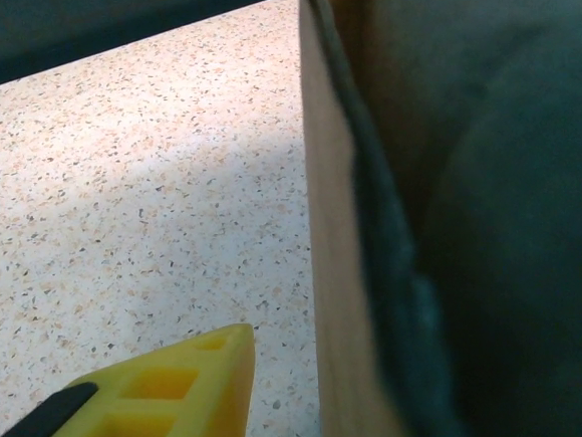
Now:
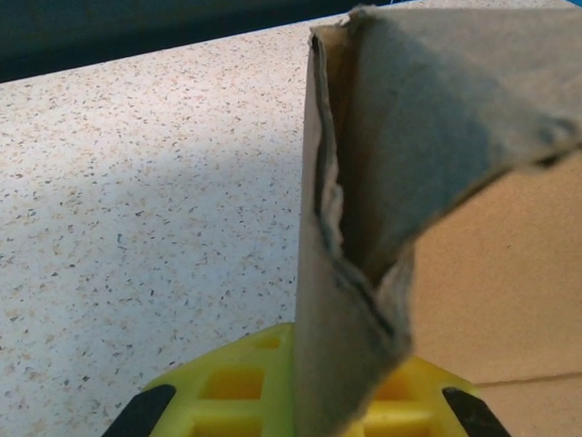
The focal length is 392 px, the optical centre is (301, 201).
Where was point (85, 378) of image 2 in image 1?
[110, 345]
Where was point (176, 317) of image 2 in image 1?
[194, 287]
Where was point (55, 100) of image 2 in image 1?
[82, 86]
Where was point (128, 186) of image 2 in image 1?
[149, 162]
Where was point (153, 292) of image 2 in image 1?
[172, 264]
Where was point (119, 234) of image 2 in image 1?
[141, 209]
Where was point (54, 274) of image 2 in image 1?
[82, 250]
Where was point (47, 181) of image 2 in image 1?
[75, 162]
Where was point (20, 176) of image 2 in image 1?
[51, 159]
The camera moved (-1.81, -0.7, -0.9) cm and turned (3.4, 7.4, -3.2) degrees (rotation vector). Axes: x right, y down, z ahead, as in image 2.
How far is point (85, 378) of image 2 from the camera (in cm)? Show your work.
In image 1: (110, 345)
Lens distortion: small
With the camera's turn undone = (110, 345) rotated by (-3.4, -7.4, 3.2) degrees = (27, 371)
Disparity in x = 27 − 85 = -58 px
Pixels from centre = 27 − 301 = -274 px
Depth = (focal length × move right − pixels from centre × move ahead) ÷ disparity = (392 × (-1.81) − (-274) × (-0.9)) ÷ (-58) = (-709.52 − 246.6) ÷ (-58) = -956.12 ÷ (-58) = 16.5 cm
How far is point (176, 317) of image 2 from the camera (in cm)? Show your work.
In image 1: (194, 287)
Lens distortion: small
With the camera's turn undone = (194, 287) rotated by (-3.4, -7.4, 3.2) degrees = (129, 308)
Disparity in x = 129 − 176 = -47 px
Pixels from centre = 129 − 301 = -172 px
Depth = (focal length × move right − pixels from centre × move ahead) ÷ disparity = (392 × (-1.81) − (-172) × (-0.9)) ÷ (-47) = (-709.52 − 154.8) ÷ (-47) = -864.32 ÷ (-47) = 18.4 cm
